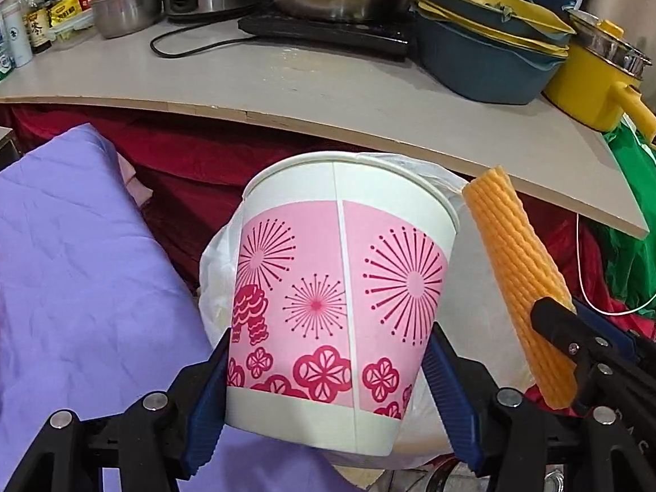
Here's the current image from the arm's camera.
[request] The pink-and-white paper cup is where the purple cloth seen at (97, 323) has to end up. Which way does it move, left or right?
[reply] right
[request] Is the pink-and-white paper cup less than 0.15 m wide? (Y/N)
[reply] Y
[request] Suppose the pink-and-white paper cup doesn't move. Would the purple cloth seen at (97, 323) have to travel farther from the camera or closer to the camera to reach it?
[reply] closer
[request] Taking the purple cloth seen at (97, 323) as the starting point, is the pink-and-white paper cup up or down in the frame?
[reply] up
